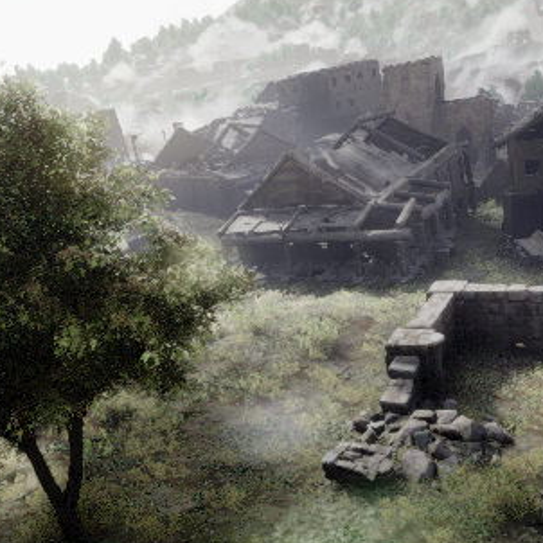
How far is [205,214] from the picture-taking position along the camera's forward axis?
4808cm

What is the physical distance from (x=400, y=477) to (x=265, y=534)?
4.00 metres

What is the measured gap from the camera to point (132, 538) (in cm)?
1258

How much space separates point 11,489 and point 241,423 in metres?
6.92

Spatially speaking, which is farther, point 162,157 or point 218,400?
point 162,157

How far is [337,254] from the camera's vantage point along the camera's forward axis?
3384cm

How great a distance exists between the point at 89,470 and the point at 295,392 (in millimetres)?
7326

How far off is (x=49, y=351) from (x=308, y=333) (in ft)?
48.1

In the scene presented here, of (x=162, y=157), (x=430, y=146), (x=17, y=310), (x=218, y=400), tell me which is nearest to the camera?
(x=17, y=310)

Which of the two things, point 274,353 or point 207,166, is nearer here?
point 274,353

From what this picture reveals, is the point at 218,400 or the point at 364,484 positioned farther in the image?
the point at 218,400

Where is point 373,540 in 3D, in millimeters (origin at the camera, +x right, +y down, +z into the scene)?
(2202, 5919, 12179)

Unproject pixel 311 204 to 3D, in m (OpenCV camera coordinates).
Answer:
(2.19, -3.67, 33.79)

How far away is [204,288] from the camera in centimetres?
1314

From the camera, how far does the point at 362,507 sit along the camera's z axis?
1316 cm

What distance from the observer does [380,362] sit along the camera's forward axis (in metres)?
21.5

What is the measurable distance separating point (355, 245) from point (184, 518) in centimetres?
1982

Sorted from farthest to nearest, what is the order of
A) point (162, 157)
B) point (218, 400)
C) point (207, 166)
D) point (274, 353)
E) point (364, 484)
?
point (162, 157) → point (207, 166) → point (274, 353) → point (218, 400) → point (364, 484)

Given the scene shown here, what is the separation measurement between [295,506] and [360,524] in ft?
5.19

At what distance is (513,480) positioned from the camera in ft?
46.1

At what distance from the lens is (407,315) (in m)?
25.0

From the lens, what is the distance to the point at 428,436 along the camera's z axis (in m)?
15.4

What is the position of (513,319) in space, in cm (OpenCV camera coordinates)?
(868, 185, 2137)
